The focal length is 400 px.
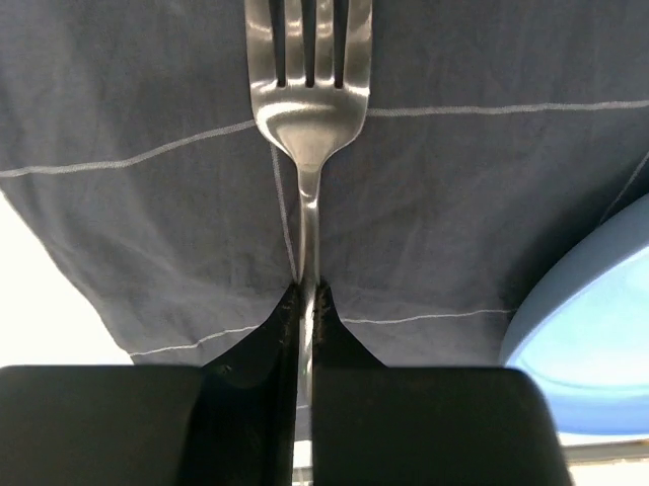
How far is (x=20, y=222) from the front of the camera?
118mm

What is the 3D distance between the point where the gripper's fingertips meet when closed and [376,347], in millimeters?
49

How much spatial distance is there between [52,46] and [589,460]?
450mm

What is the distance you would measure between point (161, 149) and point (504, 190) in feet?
0.301

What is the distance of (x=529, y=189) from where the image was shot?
11.1 cm

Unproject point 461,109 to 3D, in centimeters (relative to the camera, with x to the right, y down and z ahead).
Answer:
(3.2, -3.2, 9.3)

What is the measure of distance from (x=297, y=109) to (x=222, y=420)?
6.9 centimetres

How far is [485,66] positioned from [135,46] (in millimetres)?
73

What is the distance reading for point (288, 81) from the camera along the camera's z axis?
0.283ft

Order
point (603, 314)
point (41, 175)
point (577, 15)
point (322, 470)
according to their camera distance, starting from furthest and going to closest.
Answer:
point (603, 314), point (41, 175), point (577, 15), point (322, 470)

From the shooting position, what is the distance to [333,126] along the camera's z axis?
0.093 metres

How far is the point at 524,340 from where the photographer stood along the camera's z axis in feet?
0.411

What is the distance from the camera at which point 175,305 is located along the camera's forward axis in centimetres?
14.4

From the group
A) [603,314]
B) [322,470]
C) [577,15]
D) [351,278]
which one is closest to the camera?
[322,470]

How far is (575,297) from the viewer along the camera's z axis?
10.8 centimetres

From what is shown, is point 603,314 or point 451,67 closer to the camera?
point 451,67

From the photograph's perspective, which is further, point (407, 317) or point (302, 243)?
point (407, 317)

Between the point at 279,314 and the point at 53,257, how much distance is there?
0.080 m

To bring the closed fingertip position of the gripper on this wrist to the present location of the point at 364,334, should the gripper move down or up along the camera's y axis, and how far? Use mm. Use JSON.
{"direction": "down", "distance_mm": 20}

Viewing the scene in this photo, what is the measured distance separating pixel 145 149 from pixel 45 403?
3.03 inches

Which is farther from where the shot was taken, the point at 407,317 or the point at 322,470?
the point at 407,317

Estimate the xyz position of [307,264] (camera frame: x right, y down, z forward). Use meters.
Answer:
(-0.005, 0.006, 0.128)

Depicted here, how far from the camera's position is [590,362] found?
7.44 inches

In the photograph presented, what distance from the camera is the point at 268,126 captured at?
0.093 meters

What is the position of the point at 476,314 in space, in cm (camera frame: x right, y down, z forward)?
(6.1, 2.7, 16.0)

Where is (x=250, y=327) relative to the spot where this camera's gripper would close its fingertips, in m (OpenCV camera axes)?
(-0.023, 0.016, 0.009)

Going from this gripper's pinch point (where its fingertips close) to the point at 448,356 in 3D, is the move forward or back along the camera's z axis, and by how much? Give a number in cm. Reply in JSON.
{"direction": "forward", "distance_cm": 3.7}
